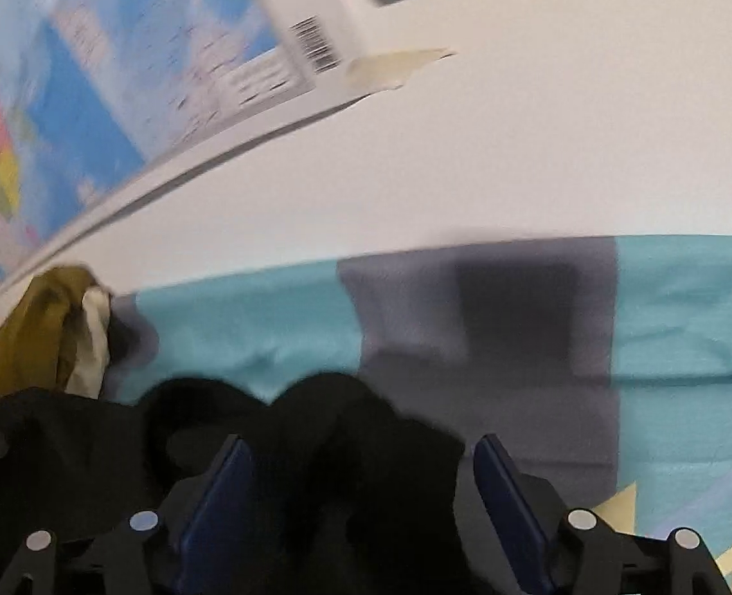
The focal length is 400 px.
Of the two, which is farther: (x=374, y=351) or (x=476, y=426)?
(x=374, y=351)

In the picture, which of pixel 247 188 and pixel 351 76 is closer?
pixel 351 76

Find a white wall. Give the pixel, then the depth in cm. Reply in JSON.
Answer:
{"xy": [486, 151], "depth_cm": 19.7}

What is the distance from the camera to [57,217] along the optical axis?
0.360 meters

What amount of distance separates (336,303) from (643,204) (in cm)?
21.9

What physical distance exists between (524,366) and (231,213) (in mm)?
235

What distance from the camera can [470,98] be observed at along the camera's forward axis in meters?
0.179

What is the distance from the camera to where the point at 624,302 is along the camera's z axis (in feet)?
0.655

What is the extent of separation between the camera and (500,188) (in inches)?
8.28

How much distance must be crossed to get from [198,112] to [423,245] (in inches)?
6.92

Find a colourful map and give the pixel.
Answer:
[56,74]

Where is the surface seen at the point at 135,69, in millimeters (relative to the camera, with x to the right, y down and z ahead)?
(-156, -164, 206)

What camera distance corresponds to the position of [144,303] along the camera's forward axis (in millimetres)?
404

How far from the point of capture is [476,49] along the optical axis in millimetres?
158

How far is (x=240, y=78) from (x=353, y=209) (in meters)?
0.113

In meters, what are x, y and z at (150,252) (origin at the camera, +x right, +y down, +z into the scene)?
(-0.218, -0.051, 0.360)

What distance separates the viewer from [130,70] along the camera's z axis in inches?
8.15

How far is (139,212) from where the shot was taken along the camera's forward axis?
32.0cm
